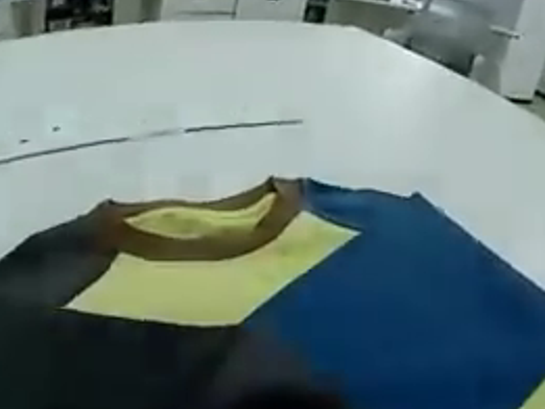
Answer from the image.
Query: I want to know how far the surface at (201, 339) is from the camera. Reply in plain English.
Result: Estimated at 18.6 cm.
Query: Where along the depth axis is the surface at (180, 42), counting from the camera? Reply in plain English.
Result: 69.7 cm, roughly.
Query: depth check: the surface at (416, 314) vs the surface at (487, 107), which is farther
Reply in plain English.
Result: The surface at (487, 107) is further.
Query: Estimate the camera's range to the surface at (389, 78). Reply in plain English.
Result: 64.0 cm.
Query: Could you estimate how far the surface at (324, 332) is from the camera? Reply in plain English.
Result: Its depth is about 19.4 cm.
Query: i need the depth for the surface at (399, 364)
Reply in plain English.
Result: 17.8 cm from the camera.
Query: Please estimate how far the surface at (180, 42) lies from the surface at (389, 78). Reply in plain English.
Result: The distance is about 34.7 cm.
